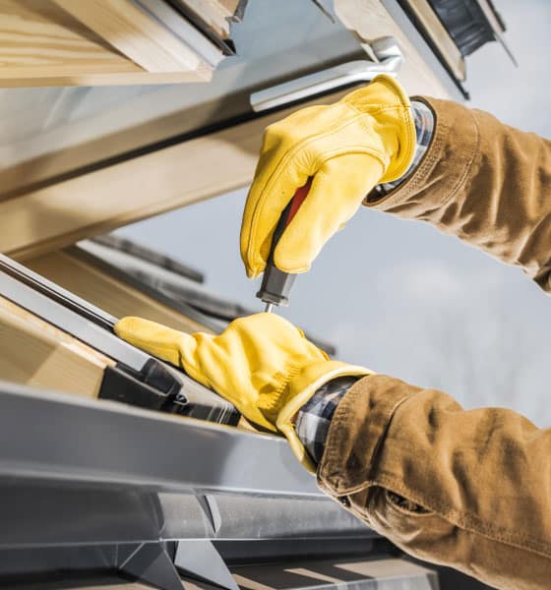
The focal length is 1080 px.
Operator: Estimate the screwdriver's real width, not how big it looks in the image.
a. 3.3 cm
b. 6.2 cm
Robot: a
Operator: Check the length of the yellow leather glove at (247, 367).
a. 22.6 cm
b. 15.0 cm
c. 9.9 cm
d. 34.0 cm
Robot: a
